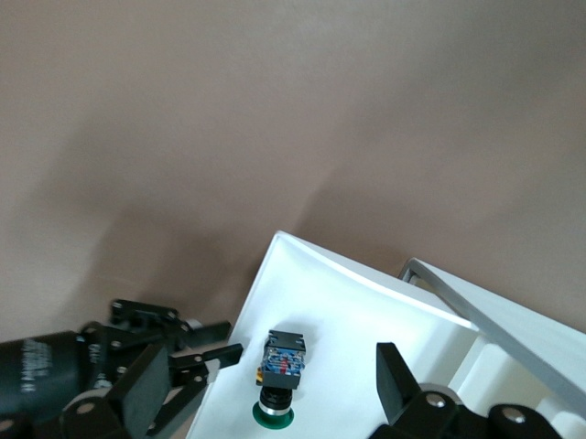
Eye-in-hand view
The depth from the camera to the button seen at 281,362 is 29.7 centimetres.
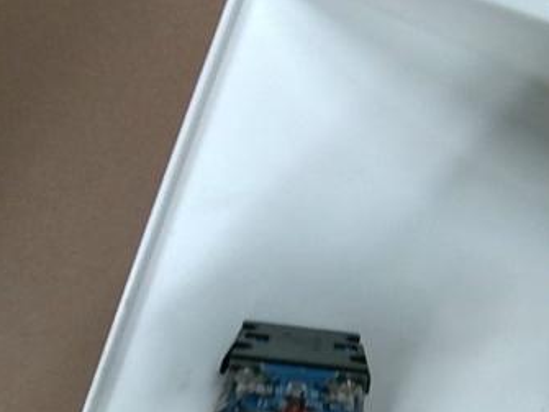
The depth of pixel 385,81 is 16.0 centimetres.
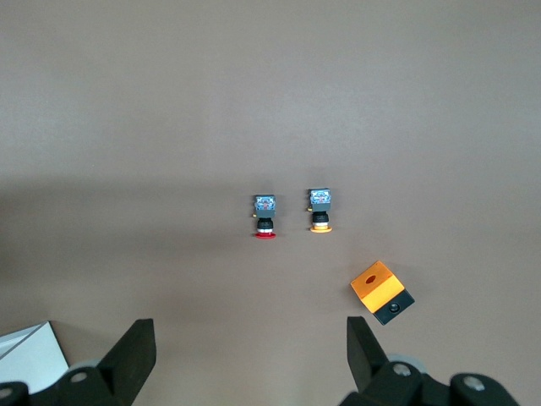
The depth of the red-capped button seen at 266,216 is 57.4 centimetres.
